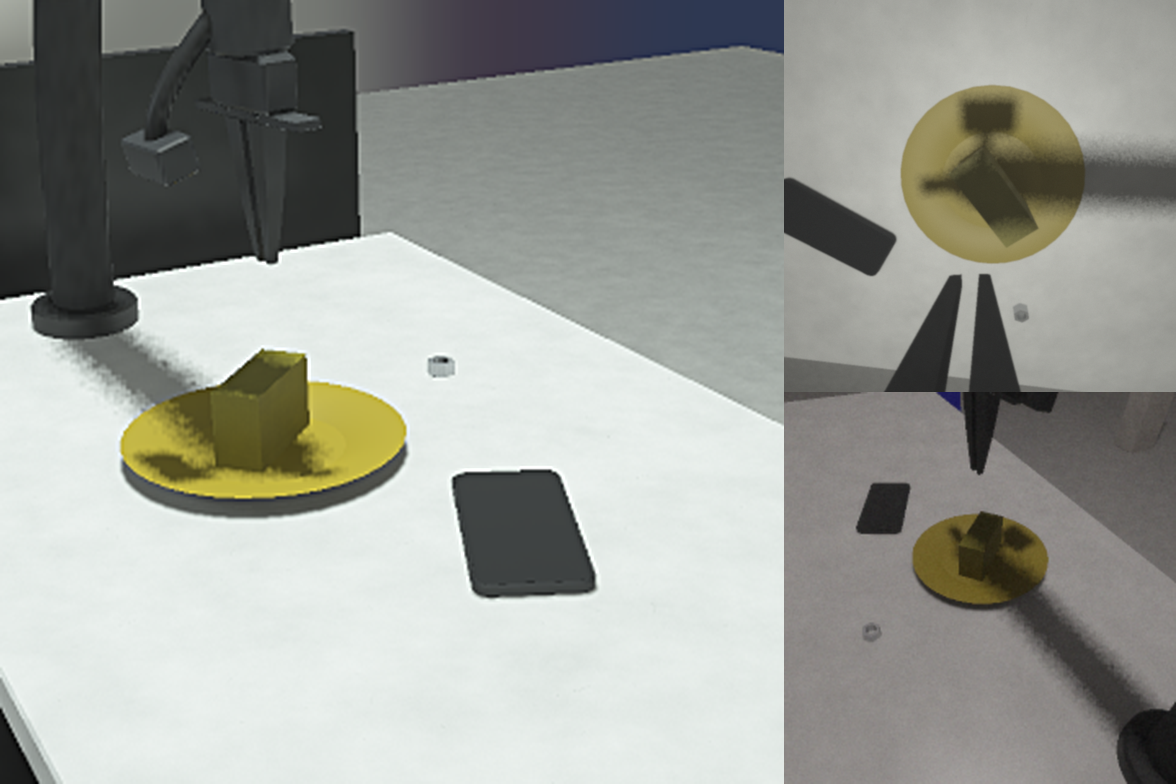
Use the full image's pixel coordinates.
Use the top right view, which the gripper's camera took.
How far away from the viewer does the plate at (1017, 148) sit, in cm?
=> The camera is 18.7 cm from the plate at (1017, 148).
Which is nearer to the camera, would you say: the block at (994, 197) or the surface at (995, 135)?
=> Looks like the block at (994, 197).
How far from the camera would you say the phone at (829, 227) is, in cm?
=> Somewhere near 23.2 cm.
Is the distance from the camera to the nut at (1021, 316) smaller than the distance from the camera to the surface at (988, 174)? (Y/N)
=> N
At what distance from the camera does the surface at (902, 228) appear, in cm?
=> 23.5 cm from the camera.
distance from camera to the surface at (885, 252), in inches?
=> That's 9.4 in.
